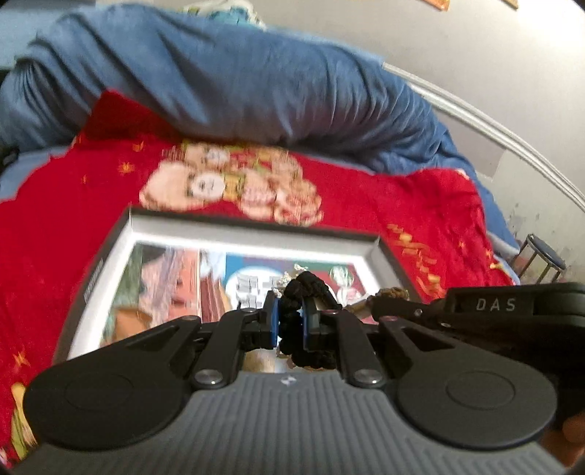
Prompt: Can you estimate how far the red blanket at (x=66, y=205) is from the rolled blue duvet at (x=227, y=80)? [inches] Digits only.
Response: 14.6

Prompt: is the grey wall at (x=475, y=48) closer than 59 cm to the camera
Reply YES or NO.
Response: NO

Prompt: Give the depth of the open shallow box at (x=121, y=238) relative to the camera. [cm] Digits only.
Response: 25.2

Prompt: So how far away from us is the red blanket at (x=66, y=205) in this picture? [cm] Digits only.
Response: 27.7

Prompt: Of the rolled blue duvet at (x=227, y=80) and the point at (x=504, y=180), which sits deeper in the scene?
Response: point at (x=504, y=180)

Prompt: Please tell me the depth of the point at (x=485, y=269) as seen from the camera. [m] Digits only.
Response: 0.408

